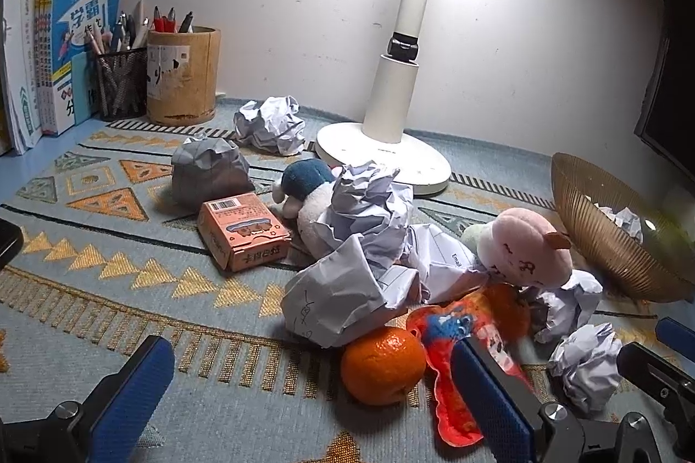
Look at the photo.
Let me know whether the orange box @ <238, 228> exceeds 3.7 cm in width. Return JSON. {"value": true}
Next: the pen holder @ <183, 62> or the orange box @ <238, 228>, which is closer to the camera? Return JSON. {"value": "orange box"}
